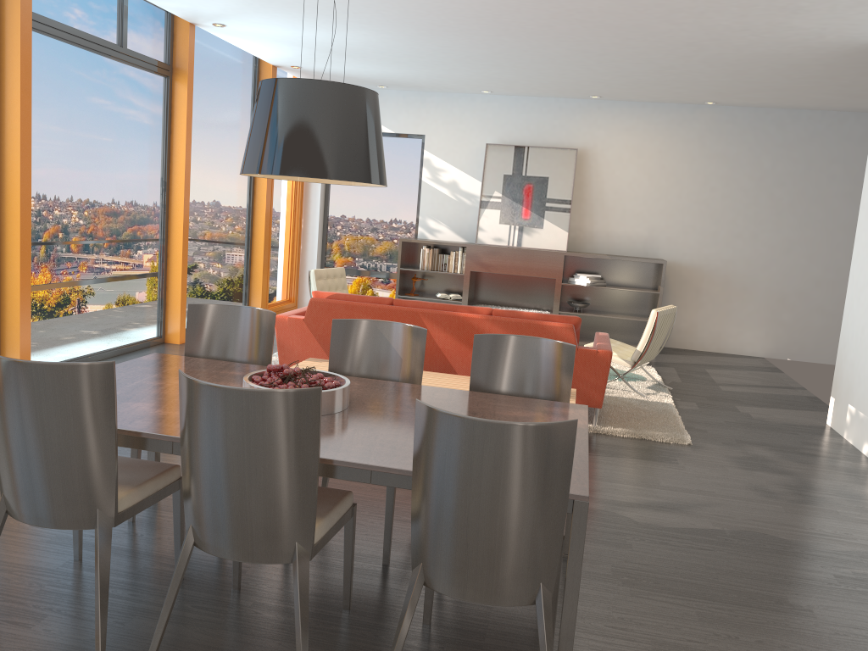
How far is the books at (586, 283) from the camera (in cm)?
964.1
